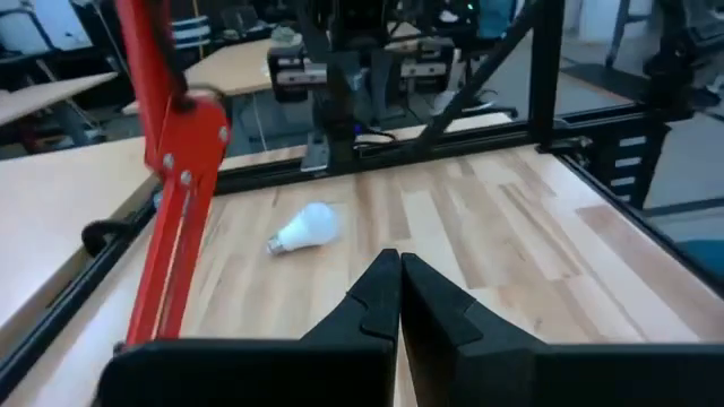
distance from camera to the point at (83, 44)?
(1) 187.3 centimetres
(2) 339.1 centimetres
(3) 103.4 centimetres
(2)
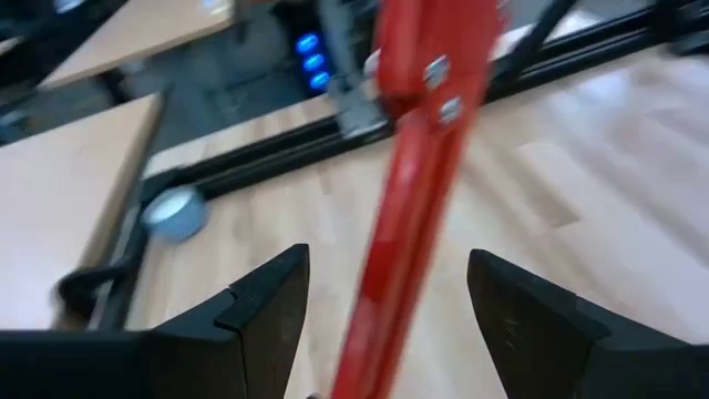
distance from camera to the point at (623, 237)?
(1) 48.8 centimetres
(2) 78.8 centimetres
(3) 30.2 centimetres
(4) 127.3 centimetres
(3)
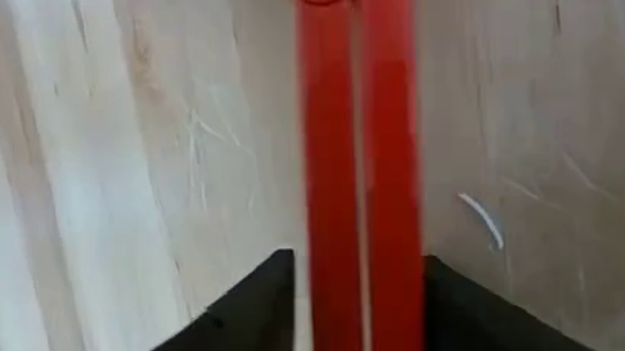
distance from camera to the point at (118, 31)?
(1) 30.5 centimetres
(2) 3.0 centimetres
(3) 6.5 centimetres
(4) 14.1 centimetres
(4)
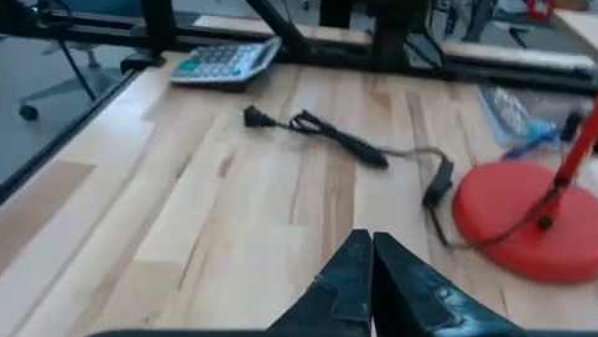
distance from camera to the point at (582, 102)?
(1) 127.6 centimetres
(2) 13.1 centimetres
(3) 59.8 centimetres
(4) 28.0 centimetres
(3)
